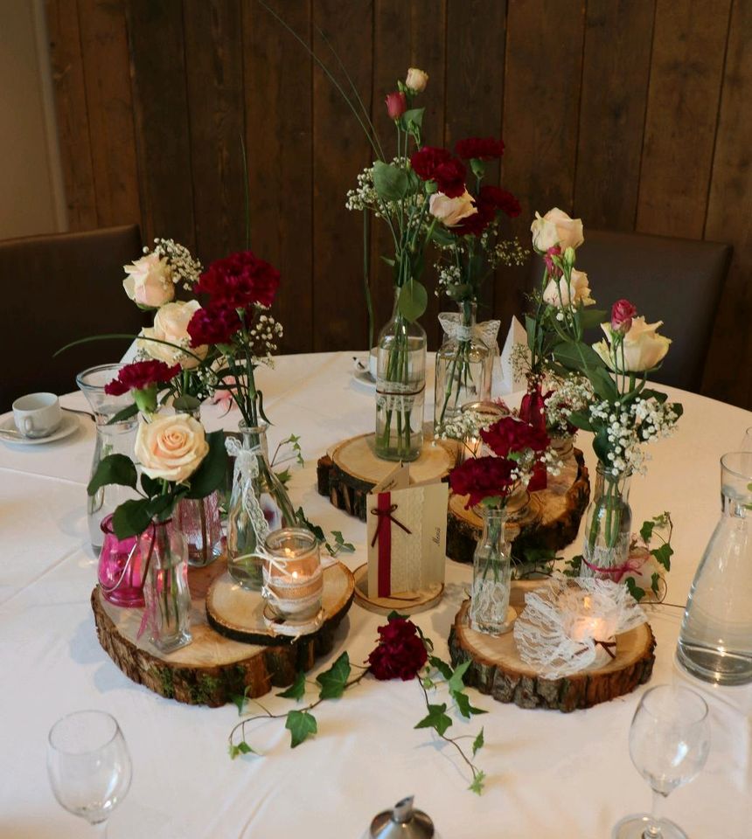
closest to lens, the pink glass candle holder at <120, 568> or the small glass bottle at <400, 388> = the pink glass candle holder
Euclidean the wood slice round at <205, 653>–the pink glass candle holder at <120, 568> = 0.15 m
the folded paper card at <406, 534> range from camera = 1.84 m
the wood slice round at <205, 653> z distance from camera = 1.72 m
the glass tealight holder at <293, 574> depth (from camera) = 1.71 m
